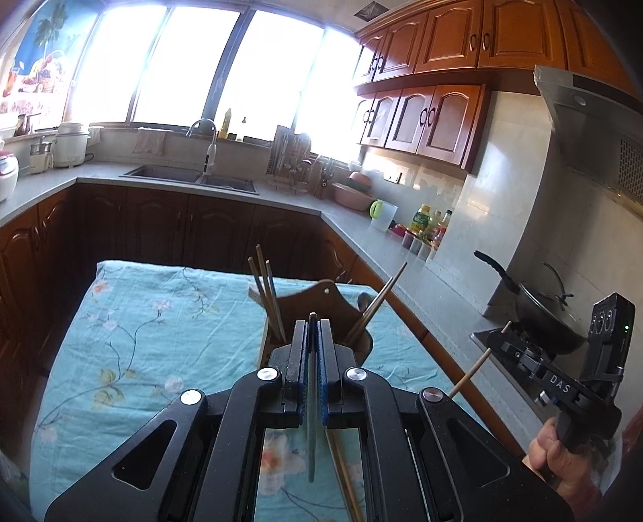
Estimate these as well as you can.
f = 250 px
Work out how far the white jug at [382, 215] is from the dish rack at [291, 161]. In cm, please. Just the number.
68.3

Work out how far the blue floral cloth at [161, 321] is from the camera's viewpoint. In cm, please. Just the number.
40.0

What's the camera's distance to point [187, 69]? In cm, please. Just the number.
126.8

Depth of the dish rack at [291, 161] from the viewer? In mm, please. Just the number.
1522

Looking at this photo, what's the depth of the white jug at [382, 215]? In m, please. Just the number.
1.336

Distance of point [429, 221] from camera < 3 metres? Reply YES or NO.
YES

